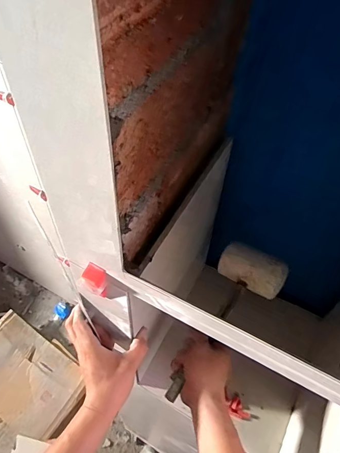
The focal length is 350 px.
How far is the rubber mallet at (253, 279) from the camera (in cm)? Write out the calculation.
Opposite edges: (239, 242), (172, 402)
Actual span ~ 27.7 cm
Apparent span = sqrt((239 - 172)**2 + (402 - 242)**2) = 173 px
Depth = focal length * actual span / apparent span = 350 * 27.7 / 173 = 56.0 cm
